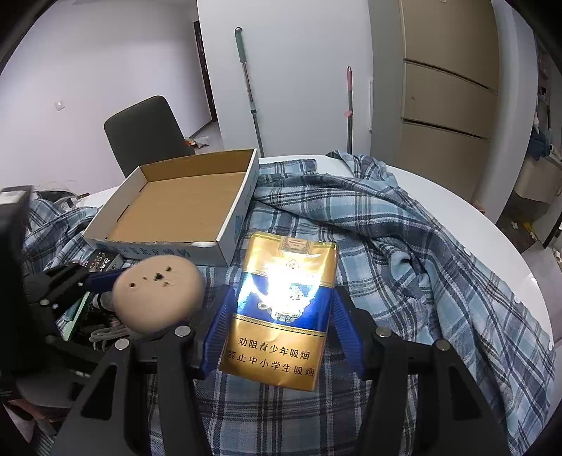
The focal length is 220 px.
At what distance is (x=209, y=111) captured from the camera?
3.46 m

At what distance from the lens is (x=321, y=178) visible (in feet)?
0.83

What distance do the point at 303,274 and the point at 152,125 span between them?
3.536ft

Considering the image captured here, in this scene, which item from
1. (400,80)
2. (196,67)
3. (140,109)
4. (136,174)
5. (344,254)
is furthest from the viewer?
(196,67)

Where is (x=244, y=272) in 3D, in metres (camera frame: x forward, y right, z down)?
(0.115, -0.019, 0.020)

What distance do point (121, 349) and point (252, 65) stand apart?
1.35 metres

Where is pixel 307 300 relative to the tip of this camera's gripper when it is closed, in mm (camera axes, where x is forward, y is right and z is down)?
(-25, 12, -3)

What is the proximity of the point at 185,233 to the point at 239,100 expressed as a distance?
118.2 centimetres

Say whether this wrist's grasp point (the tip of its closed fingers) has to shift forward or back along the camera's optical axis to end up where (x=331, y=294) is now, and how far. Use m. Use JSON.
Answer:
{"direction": "back", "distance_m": 0.024}

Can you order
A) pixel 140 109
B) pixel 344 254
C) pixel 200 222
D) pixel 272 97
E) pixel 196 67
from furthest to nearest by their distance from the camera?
pixel 196 67
pixel 272 97
pixel 140 109
pixel 200 222
pixel 344 254

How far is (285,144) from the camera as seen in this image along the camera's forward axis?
4.253 feet

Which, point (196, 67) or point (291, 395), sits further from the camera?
point (196, 67)

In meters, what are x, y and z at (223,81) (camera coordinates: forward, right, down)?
(1.025, -0.338, -0.914)

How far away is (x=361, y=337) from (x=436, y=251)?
0.14 m

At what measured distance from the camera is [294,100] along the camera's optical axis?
1087 mm

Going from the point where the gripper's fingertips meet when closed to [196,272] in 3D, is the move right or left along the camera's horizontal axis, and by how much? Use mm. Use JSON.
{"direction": "left", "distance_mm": 64}

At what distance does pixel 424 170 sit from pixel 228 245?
3.135ft

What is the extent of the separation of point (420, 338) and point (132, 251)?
30.4cm

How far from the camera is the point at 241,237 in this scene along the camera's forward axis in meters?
0.24

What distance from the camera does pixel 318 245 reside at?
11.7 centimetres

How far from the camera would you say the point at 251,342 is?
98mm

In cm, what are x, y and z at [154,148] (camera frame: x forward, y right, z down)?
(89.1, -63.4, -43.2)

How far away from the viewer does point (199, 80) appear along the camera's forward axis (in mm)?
2958

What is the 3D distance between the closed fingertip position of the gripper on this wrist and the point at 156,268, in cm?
10.4

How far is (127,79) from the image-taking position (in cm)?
144.2

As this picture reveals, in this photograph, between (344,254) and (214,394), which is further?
(344,254)

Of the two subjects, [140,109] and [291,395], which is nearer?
[291,395]
